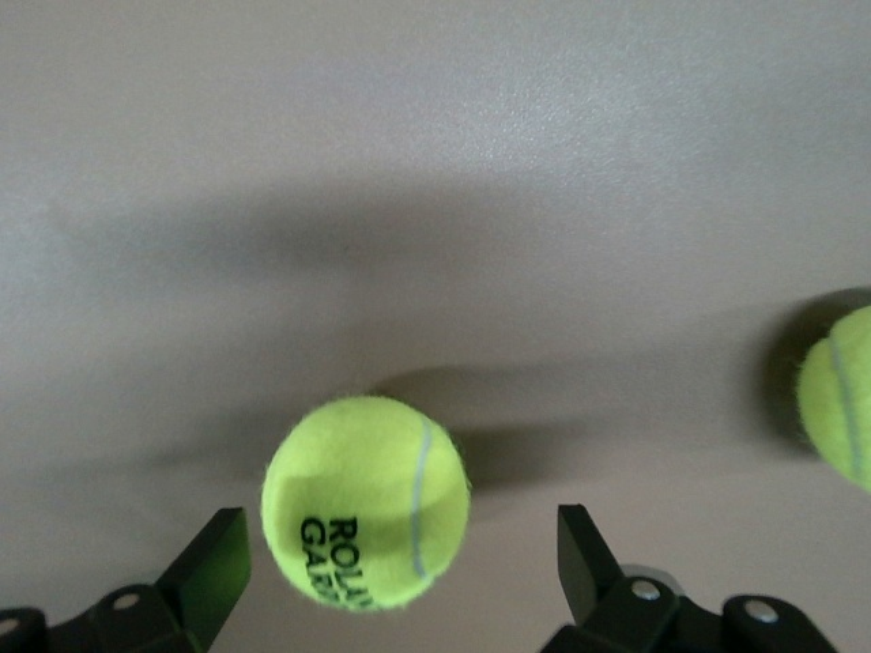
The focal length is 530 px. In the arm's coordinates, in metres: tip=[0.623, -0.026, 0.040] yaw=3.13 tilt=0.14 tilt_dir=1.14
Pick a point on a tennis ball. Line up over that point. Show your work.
Tennis ball: pixel (364, 506)
Spot straight below the gripper: (403, 520)
Error right in the image ≈ -0.009 m
Error up in the image ≈ 0.014 m
Image right, in the arm's axes = (cos(yaw), sin(yaw)) = (cos(3.13), sin(3.13)) = (-1.000, 0.012)
Image up, in the arm's axes = (-sin(yaw), cos(yaw)) = (-0.012, -1.000)
Move = error right · image right + error up · image up = -0.009 · (-1.000, 0.012) + 0.014 · (-0.012, -1.000) = (0.009, -0.014) m
Target = tip + move = (0.623, -0.026) + (0.009, -0.014) = (0.632, -0.040) m
Distance to move = √(0.009² + (-0.014)²) = 0.017 m
Lined up before the move (within 0.02 m)? 0.017 < 0.02, so yes
